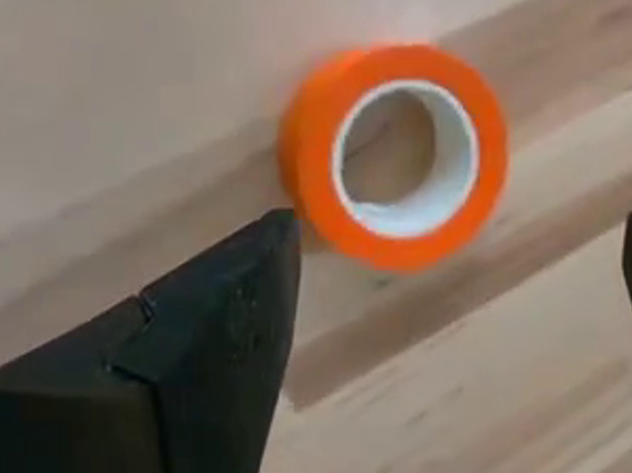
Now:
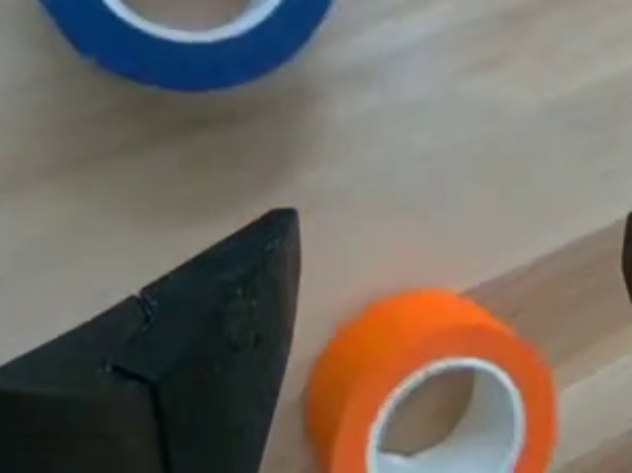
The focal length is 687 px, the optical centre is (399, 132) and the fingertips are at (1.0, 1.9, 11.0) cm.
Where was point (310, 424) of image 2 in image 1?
[280, 160]
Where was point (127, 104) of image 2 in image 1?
out of view
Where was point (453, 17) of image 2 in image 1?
out of view
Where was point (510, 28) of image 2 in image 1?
out of view
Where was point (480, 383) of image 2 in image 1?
[438, 117]
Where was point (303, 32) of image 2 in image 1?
out of view
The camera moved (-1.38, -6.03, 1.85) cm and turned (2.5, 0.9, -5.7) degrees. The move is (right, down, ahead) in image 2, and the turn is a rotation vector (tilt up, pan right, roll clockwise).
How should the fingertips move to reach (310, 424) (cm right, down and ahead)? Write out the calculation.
In image 1: (280, 160)
Lens distortion: small
Corrected for the turn = (280, 160) rotated by (-2.5, -0.9, 5.7) degrees = (265, 178)
Disparity in y = 178 − 424 = -246 px
Pixels from centre = 178 − 132 = 46 px
Depth = (focal length × move down − pixels from centre × move ahead) / disparity = (687 × (-6.03) − 46 × 1.85) / (-246) = (-4142.61 − 85.1) / (-246) = -4227.71 / (-246) = 17.2 cm
Right of the camera = (x − centre x) × depth / focal length = (310 − 399) × 17.2 / 687 = -2.2 cm
Down from the camera = (y − centre y) × depth / focal length = (424 − 132) × 17.2 / 687 = 7.3 cm
From the fingertips = (right, down, depth) − fingertips = (-2.2, 7.3, 17.2) − (1.0, 1.9, 11.0) = (-3.2, 5.4, 6.2) cm
If I closed now, would that point be between the fingertips? no
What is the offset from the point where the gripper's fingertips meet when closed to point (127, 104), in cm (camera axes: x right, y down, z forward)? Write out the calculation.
In image 1: out of view, so can't triangulate
Depth by eye ≈ 15.2 cm
Right of the camera = (x − centre x) × depth / focal length = (127 − 399) × 15.2 / 687 = -6.0 cm
Down from the camera = (y − centre y) × depth / focal length = (104 − 132) × 15.2 / 687 = -0.6 cm
From the fingertips = (right, down, depth) − fingertips = (-6.0, -0.6, 15.2) − (1.0, 1.9, 11.0) = (-7.0, -2.5, 4.2) cm
If I closed now, would that point be between the fingertips? no
